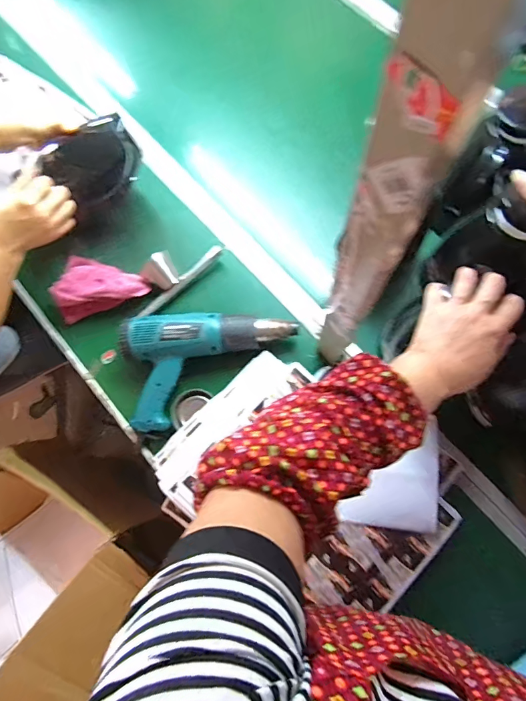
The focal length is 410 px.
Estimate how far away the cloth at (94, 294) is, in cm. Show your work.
Endpoints: (60, 313), (145, 280)
Actual size: about 15.9 cm
Apparent size = sqrt((145 - 60)^2 + (313 - 280)^2) = 91 px
Depth = focal length * actual size / apparent size = 410 * 15.9 / 91 = 71.6 cm
